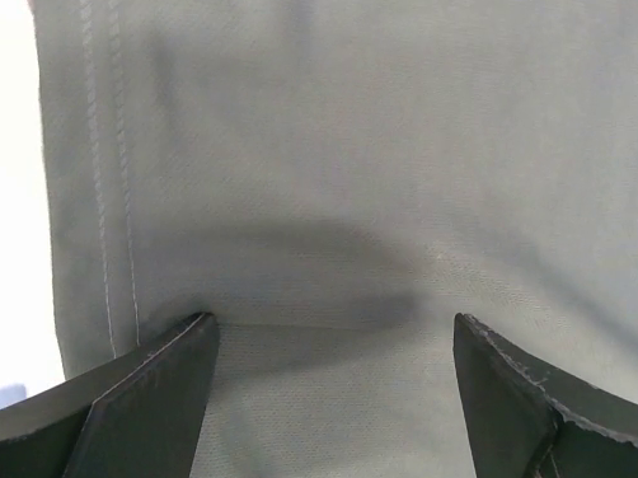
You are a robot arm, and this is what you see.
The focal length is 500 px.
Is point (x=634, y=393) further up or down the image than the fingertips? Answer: In the image, point (x=634, y=393) appears further down.
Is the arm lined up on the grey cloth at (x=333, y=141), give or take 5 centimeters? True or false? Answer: true
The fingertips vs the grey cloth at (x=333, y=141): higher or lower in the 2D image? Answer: The fingertips are lower in the 2D image.
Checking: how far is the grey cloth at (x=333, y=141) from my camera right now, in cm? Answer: The camera is 14.6 centimeters from the grey cloth at (x=333, y=141).
